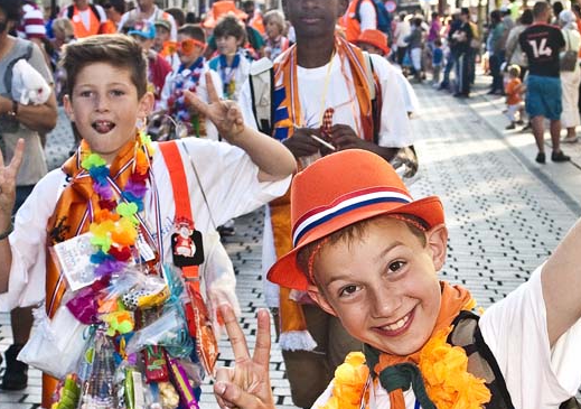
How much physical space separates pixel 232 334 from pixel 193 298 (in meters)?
1.28

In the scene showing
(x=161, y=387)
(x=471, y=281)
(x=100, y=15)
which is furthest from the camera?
(x=100, y=15)

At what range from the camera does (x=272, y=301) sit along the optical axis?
497 cm

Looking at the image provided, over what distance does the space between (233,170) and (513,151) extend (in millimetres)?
14488

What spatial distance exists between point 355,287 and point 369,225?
130 mm

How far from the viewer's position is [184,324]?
12.8 ft

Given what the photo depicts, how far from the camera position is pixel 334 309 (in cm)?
264

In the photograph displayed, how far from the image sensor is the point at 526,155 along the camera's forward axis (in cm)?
1752

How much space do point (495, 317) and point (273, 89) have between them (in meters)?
2.85

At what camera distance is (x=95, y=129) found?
4.01 metres

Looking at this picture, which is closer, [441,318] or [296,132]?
[441,318]

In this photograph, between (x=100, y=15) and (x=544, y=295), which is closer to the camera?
(x=544, y=295)

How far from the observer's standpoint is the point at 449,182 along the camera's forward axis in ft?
48.9

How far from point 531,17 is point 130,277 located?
57.5 feet

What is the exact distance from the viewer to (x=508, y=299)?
249 cm

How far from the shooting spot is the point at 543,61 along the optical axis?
16672 mm

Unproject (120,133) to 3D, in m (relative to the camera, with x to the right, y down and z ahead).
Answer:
(-0.55, -0.23, 4.03)

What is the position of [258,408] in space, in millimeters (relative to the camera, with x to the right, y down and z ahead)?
(-66, 412, 2519)

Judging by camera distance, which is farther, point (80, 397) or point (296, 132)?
point (296, 132)

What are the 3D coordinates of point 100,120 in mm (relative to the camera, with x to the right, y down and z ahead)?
(-611, -270, 4008)

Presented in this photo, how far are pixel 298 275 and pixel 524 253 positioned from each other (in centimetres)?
791

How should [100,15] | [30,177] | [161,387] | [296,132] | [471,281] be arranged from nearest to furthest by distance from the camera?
[161,387] < [296,132] < [30,177] < [471,281] < [100,15]

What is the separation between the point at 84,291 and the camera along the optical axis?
12.8 ft
